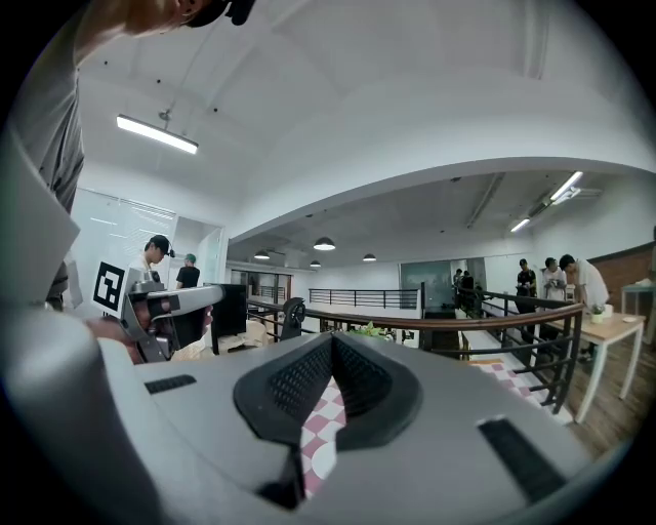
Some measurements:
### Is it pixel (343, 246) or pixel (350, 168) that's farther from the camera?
Pixel (343, 246) is further away.

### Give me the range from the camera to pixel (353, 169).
The camera is 141 centimetres from pixel (353, 169).

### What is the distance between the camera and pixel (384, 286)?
Roughly 636 centimetres.

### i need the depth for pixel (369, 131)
Approximately 136 centimetres.

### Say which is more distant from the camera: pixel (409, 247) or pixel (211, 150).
Pixel (409, 247) is the farther one.

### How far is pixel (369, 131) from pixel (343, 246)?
approx 569 centimetres

